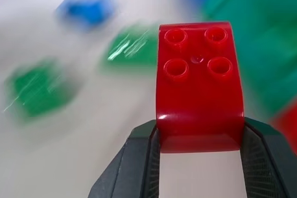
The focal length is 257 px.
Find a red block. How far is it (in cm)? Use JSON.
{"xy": [200, 88], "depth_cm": 9.5}
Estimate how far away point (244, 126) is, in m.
0.092
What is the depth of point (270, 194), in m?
0.065
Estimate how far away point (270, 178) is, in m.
0.065
